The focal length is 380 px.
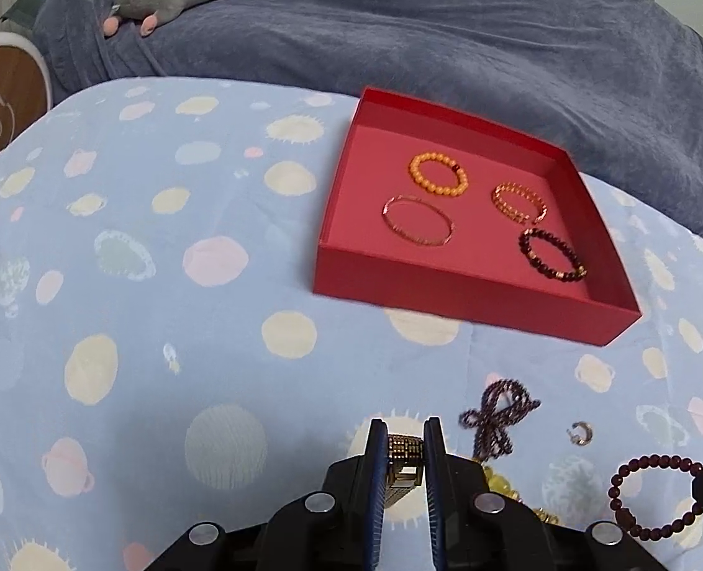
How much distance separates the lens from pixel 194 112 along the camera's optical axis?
0.39 metres

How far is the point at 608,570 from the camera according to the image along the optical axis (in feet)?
0.13

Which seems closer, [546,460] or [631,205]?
[546,460]

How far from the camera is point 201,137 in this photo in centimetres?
35.4

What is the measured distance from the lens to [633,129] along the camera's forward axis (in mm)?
809

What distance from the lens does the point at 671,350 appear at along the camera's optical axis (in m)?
0.28

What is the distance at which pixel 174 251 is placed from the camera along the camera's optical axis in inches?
10.22

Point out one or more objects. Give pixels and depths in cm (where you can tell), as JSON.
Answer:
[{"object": "gold watch", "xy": [404, 454], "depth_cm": 11.1}, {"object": "red tray", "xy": [454, 290], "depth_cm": 23.2}, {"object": "dark bead bracelet", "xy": [552, 254]}, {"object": "purple bead bow", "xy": [497, 417], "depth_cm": 21.3}, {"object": "thin bangle", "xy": [418, 220]}, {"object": "orange bead bracelet", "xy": [438, 172]}]

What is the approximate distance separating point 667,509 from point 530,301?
205 millimetres

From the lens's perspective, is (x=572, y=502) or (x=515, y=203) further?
(x=515, y=203)

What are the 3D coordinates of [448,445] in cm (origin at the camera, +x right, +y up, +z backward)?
(5.5, -9.3, -20.2)

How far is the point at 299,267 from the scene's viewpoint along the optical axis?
0.873ft

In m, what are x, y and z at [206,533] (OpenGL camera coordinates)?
(-0.031, -0.048, -0.061)

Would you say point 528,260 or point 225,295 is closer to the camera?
point 225,295

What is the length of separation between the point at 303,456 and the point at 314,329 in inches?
3.15

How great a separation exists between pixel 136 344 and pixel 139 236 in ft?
0.31

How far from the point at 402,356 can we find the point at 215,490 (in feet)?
0.45

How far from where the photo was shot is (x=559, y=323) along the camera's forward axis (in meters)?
0.25
